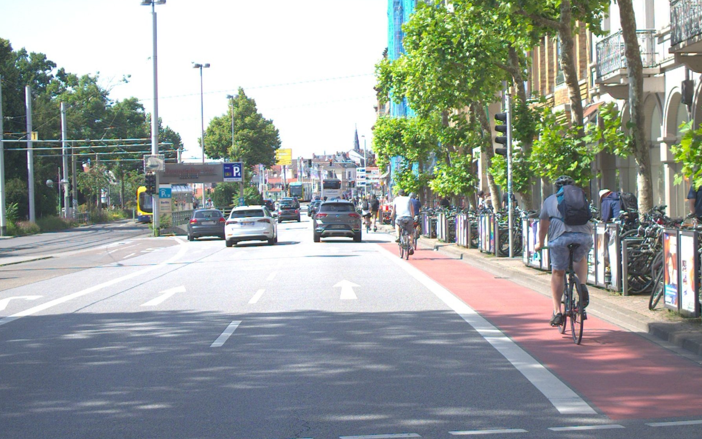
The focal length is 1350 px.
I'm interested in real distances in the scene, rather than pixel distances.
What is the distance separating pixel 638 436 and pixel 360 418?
1829mm

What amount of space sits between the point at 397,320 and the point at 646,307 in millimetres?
3137

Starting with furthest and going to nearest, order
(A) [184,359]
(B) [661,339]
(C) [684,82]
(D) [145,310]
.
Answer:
(C) [684,82], (D) [145,310], (B) [661,339], (A) [184,359]

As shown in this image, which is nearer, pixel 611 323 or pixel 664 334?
pixel 664 334

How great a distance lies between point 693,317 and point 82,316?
8.16m

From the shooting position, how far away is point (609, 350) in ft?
43.2

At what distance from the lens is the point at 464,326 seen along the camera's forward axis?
15480mm

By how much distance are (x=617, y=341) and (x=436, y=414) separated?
16.3 feet

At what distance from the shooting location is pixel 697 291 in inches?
589

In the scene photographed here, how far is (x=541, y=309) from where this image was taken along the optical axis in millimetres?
17835

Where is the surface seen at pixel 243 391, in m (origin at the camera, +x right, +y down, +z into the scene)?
(-0.83, 1.32, 10.47)

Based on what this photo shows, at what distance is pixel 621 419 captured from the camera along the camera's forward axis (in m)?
9.26

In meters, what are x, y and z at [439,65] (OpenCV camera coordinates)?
(2.63, -4.58, 40.32)

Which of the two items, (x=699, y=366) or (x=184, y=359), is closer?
(x=699, y=366)

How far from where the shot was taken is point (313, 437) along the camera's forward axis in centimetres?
846

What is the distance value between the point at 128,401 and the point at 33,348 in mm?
4350

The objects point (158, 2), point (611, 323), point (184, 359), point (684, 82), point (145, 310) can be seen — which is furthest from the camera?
point (158, 2)

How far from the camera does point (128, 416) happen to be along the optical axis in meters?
9.24

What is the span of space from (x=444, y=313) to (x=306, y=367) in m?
5.62

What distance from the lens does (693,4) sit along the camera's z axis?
27863mm

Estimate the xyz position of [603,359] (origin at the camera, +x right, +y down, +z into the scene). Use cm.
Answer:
(232, 128, 1243)

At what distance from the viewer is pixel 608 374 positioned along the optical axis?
37.4 ft

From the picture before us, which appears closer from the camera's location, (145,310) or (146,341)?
(146,341)
